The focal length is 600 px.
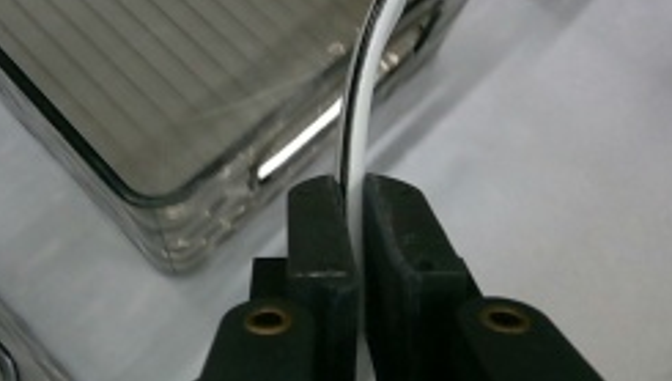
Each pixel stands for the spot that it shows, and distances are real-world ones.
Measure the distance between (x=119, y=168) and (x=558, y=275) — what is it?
169mm

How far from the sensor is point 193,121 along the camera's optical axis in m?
0.225

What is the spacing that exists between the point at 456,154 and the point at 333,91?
0.287 feet

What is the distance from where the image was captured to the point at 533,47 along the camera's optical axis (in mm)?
269

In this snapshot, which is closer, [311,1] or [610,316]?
[610,316]

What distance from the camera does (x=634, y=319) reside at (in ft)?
0.751

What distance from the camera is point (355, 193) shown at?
0.094 metres

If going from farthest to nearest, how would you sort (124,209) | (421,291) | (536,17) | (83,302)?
(536,17) → (83,302) → (124,209) → (421,291)

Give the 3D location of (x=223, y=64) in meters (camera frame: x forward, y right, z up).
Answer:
(0.237, -0.045, 0.051)

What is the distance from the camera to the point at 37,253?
0.199 m

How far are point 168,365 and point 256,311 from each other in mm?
140

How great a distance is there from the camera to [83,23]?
0.764 ft

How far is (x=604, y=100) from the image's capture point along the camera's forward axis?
0.868ft

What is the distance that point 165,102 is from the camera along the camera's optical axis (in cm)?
22.7

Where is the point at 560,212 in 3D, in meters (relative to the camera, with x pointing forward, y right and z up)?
(0.240, 0.088, -0.009)

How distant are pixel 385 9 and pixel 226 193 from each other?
87 mm

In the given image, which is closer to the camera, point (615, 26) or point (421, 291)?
point (421, 291)

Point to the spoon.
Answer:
[371,78]
